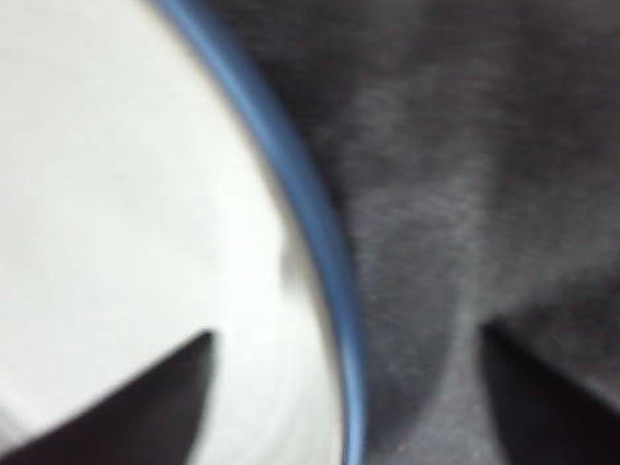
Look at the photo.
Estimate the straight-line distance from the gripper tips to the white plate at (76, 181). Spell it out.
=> Nine centimetres.
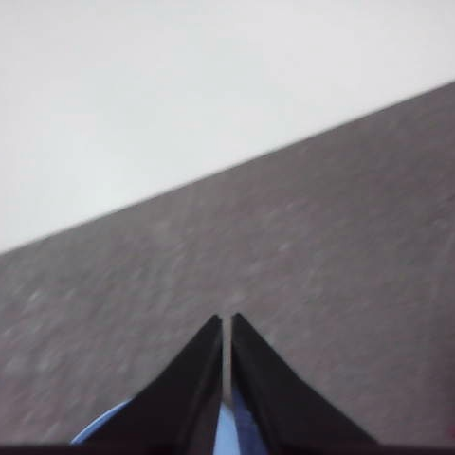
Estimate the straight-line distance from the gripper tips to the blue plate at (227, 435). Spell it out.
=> Twenty-five centimetres.
